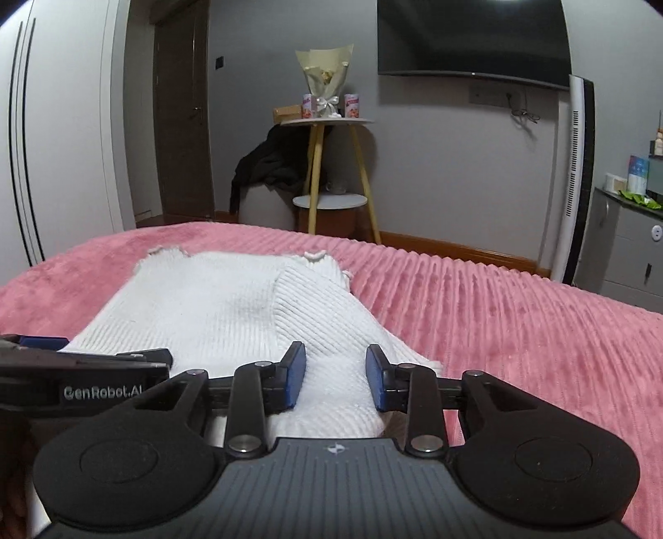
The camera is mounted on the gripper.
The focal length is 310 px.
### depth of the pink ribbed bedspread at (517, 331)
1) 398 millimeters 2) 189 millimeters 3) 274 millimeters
2

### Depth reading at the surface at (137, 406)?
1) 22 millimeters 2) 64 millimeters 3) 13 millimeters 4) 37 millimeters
2

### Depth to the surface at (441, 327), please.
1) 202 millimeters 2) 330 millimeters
1

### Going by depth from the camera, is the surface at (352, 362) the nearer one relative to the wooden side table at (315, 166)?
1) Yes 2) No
1

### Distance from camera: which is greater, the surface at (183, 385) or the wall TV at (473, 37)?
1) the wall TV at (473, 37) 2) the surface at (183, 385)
1

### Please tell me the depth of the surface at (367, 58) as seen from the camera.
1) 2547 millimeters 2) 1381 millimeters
2

